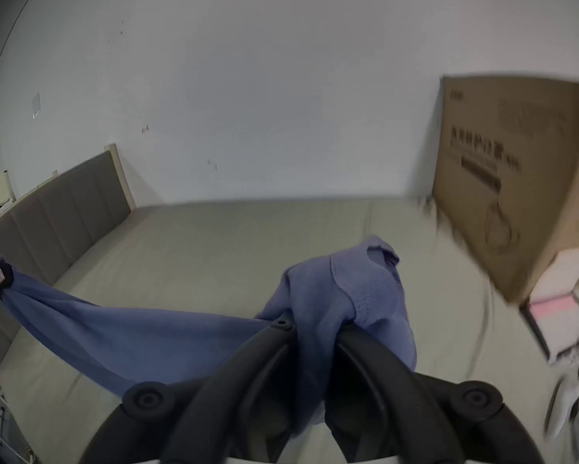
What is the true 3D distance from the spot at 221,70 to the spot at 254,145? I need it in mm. roughly 332 mm
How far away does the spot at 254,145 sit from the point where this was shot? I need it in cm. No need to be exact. roughly 82 cm
